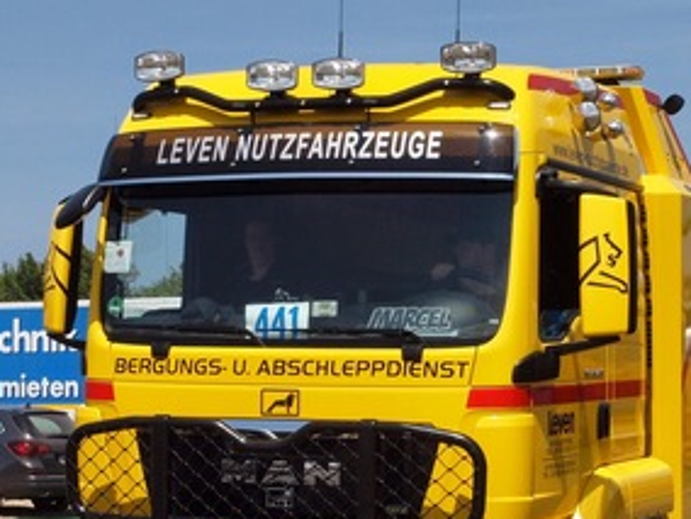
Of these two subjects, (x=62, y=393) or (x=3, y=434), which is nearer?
(x=3, y=434)

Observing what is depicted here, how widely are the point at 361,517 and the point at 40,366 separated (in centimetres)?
3564

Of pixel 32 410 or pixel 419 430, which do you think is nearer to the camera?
pixel 419 430

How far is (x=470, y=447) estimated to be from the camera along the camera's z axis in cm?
733

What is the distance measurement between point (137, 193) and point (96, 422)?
3.56 ft

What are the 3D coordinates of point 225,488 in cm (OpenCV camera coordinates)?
(-50, 95, 778)

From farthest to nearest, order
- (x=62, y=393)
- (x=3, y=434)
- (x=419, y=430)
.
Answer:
(x=62, y=393) > (x=3, y=434) > (x=419, y=430)

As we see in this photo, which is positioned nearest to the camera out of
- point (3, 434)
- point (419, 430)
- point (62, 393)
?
point (419, 430)

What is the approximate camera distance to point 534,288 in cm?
783

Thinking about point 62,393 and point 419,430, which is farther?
point 62,393

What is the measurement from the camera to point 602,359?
852cm

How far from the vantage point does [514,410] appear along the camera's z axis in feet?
24.9

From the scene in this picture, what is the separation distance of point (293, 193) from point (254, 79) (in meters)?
0.55

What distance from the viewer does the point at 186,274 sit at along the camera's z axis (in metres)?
8.39

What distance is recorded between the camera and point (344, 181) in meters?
8.15

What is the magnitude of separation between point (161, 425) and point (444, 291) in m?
1.30

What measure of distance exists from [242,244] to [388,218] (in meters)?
0.68

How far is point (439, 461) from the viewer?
24.5ft

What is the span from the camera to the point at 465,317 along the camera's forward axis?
779cm

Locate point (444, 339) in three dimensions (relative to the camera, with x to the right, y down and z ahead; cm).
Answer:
(40, 33, 773)

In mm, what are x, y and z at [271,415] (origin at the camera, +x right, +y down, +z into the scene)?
(-309, 649, 7851)

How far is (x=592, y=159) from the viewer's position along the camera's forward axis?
8784 millimetres

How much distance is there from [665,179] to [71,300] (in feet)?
10.4
